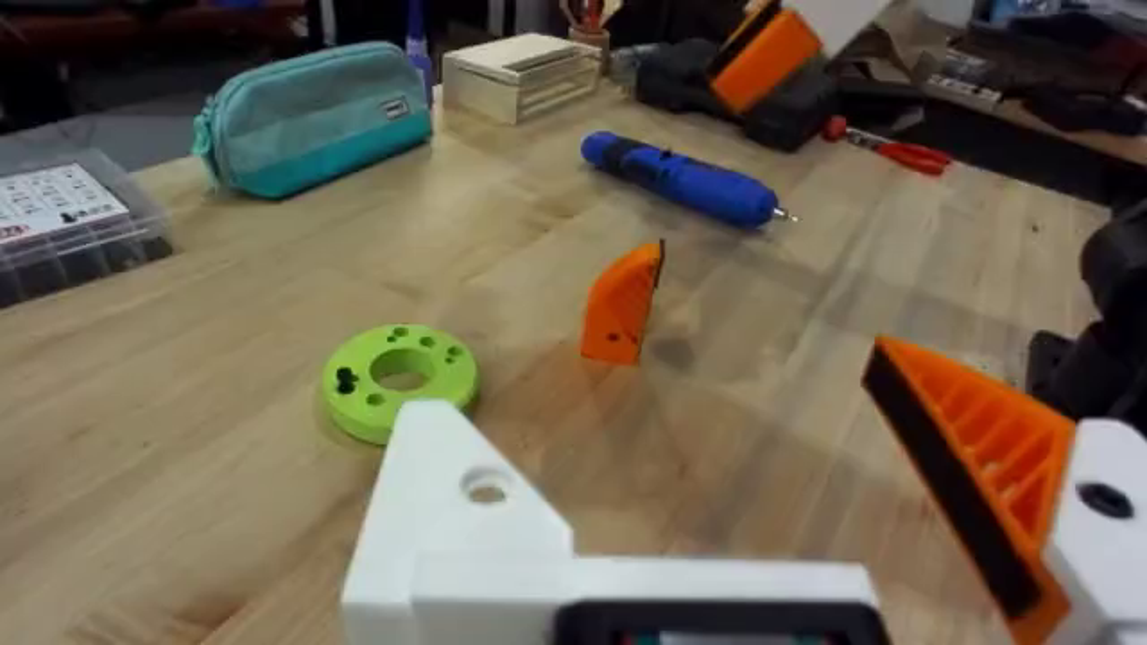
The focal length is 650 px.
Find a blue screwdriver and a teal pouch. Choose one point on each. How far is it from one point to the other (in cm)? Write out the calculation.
Blue screwdriver: pixel (681, 180), depth ≈ 63.0 cm
Teal pouch: pixel (314, 111), depth ≈ 57.8 cm
Gap across the image ≈ 33.8 cm
Depth gap = 63.0 − 57.8 = 5.2 cm
Straight-line distance = √(gap across the image² + depth gap²) = √(33.8² + 5.2²) = 34.2 cm
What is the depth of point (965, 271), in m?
0.62
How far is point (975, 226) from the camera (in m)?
0.70
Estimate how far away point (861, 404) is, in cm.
44.5
